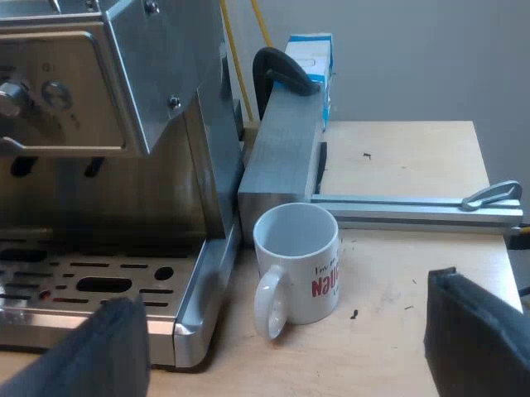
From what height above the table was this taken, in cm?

40.0 centimeters

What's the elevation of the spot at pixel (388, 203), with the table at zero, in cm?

2.6 centimeters

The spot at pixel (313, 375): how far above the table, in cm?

0.0 centimeters

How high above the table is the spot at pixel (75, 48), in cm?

29.8 centimeters

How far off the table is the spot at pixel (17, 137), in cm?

23.4 centimeters

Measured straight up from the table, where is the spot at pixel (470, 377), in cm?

31.6 centimeters

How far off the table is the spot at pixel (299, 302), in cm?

3.4 centimeters

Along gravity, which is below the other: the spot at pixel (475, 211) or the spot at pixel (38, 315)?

The spot at pixel (475, 211)

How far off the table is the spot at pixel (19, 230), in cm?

6.1 centimeters

